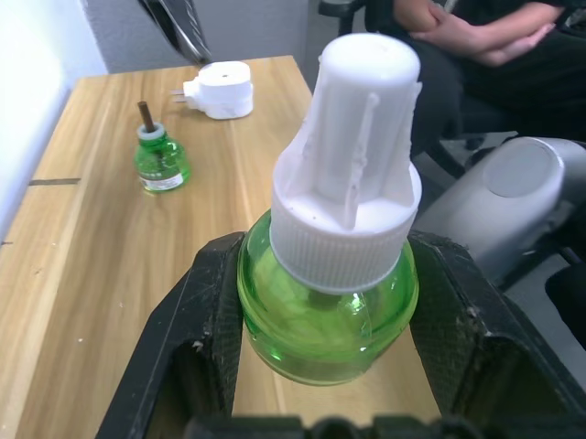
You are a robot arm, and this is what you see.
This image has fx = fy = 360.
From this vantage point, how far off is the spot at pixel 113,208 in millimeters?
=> around 291 mm
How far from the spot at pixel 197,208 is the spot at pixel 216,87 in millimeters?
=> around 150 mm
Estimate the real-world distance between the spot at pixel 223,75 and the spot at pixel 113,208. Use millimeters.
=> around 183 mm
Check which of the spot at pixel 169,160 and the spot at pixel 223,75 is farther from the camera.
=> the spot at pixel 223,75
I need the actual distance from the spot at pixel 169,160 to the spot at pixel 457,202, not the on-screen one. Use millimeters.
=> around 276 mm
